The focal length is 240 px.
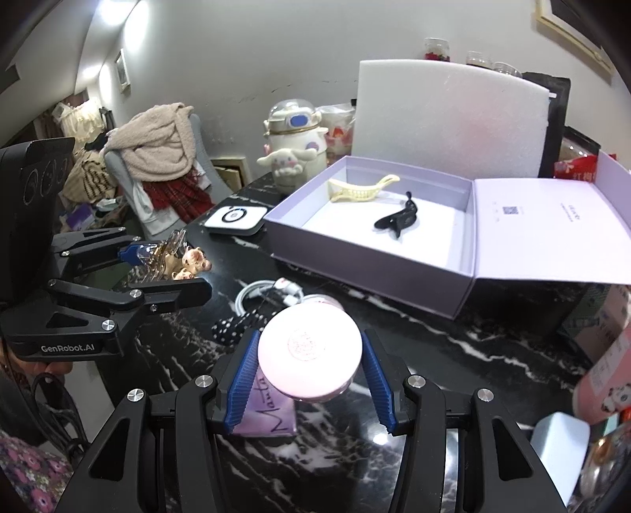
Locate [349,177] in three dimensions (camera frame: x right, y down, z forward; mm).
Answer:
(68, -165, 408)

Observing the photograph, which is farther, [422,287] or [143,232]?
[143,232]

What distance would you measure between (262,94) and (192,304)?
33.53 inches

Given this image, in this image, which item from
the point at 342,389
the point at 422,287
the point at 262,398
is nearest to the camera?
the point at 342,389

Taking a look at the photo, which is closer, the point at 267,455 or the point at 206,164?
the point at 267,455

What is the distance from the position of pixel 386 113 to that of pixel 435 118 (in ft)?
0.304

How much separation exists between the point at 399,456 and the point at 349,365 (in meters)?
0.108

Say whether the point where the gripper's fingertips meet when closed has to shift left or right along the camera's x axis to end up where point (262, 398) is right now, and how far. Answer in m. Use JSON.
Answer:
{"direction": "left", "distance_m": 0.037}

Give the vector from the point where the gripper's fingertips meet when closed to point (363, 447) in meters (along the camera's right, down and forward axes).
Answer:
(0.037, 0.092, 0.010)

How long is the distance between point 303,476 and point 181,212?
96.8 centimetres

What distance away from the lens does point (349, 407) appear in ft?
0.538

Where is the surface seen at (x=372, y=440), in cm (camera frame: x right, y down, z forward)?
(4.5, 12.5, 14.1)

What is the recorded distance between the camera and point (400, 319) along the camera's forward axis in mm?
215

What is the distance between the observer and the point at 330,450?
0.462 feet

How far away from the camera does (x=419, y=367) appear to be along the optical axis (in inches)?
7.01

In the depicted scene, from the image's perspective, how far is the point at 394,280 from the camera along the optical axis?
0.215 meters

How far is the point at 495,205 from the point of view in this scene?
0.216m

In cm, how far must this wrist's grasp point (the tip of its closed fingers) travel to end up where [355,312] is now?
10.7

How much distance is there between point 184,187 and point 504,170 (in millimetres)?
991

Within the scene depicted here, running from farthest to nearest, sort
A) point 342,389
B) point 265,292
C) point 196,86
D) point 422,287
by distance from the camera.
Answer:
1. point 196,86
2. point 265,292
3. point 422,287
4. point 342,389

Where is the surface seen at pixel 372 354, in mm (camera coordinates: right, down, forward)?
(25, 35, 94)

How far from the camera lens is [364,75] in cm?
33.9

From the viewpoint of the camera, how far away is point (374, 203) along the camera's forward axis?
0.359m

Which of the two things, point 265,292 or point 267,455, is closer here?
point 267,455

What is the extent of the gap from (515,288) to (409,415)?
262mm

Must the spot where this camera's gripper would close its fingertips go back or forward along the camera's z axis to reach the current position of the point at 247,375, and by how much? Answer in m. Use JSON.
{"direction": "back", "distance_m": 0.039}

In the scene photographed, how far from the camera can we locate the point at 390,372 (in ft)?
0.262
